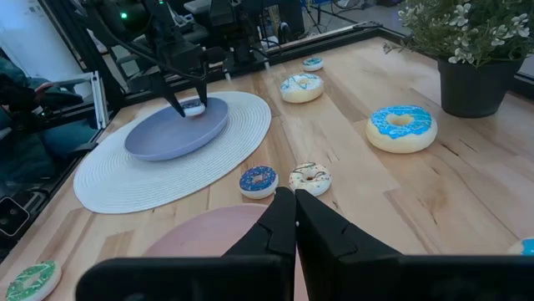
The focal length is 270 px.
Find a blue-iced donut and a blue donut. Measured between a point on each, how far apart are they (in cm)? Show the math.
Blue-iced donut: pixel (259, 182), depth ≈ 32.4 cm
Blue donut: pixel (418, 126), depth ≈ 31.8 cm
Difference in the image plane ≈ 19.9 cm
Depth difference = 32.4 - 31.8 = 0.6 cm
Distance = √(difference in the image plane² + depth difference²) = √(19.9² + 0.6²) = 19.9 cm
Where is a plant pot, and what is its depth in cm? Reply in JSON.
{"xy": [473, 87], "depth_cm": 32.6}
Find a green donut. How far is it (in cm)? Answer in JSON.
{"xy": [36, 276], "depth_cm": 28.5}
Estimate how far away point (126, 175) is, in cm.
43.6
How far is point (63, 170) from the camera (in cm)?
50.3
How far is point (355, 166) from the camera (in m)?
0.330
